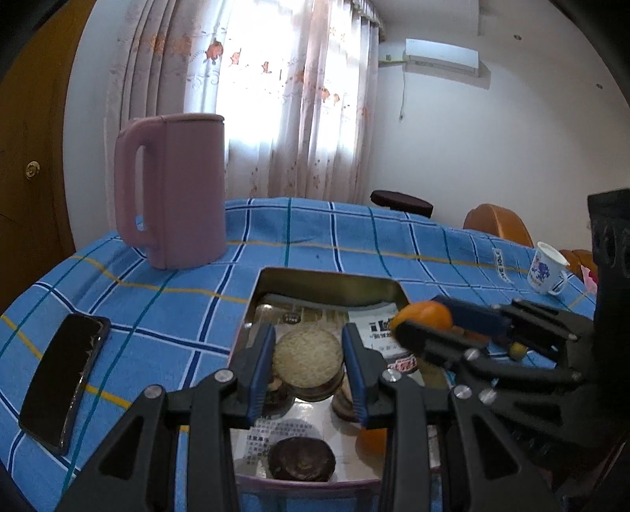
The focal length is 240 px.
Give the depth of the dark round fruit at pixel (302, 459) relative to the camera. Answer in inches.
I'd say 4.0 inches.

What is the depth value of the orange at pixel (423, 317) in inches?
Depth: 5.0 inches.

which one is more distant the round tan fruit at pixel (308, 362) or the open metal tin at pixel (330, 280)
The open metal tin sits farther back.

depth of the pink jug at pixel (173, 189)
Answer in inches.
It's roughly 10.3 inches from the lens.

Is the point at (306, 182) or the blue checked cloth at pixel (157, 315) the nearer one?
The nearer one is the blue checked cloth at pixel (157, 315).

